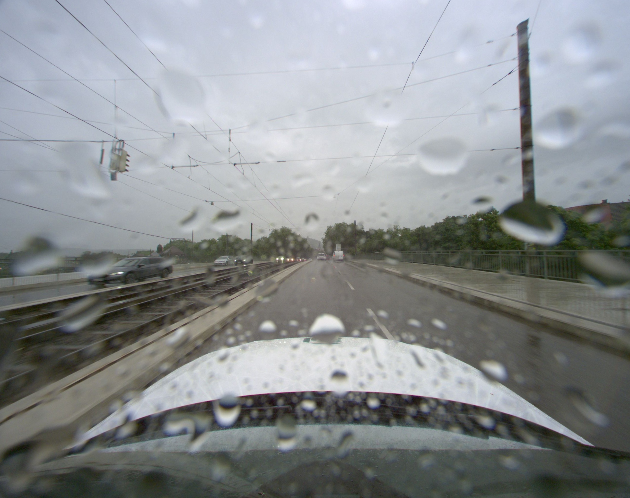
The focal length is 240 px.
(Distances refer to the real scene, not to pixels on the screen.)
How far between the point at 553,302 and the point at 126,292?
13.8 m

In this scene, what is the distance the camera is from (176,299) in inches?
300

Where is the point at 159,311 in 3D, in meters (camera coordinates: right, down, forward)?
(-4.24, 1.67, 6.24)

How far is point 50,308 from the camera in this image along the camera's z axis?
22.1ft

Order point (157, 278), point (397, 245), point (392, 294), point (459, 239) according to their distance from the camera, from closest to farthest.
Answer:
point (392, 294) < point (157, 278) < point (459, 239) < point (397, 245)

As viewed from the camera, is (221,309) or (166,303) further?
(166,303)

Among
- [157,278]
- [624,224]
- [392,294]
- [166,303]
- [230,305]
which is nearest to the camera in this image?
[230,305]

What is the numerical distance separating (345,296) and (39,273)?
75.8 feet

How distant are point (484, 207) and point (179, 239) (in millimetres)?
57219

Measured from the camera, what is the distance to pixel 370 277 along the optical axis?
13.4m

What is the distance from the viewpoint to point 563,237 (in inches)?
1149

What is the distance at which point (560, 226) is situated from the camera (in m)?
29.1

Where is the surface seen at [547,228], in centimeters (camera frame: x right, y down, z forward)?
(3118, -262, 3226)

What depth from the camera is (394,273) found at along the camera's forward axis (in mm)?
14900

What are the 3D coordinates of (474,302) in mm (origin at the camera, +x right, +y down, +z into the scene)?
(4522, 1587, 6877)

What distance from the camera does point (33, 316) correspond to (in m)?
5.87

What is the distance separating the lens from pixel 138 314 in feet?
19.0

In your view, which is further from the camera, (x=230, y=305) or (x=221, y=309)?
(x=230, y=305)

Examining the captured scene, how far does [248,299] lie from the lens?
6.71 m

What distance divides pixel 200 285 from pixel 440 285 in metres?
10.1

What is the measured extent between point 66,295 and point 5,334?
5470 mm

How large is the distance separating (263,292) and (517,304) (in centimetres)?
711

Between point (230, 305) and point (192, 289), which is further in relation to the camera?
point (192, 289)
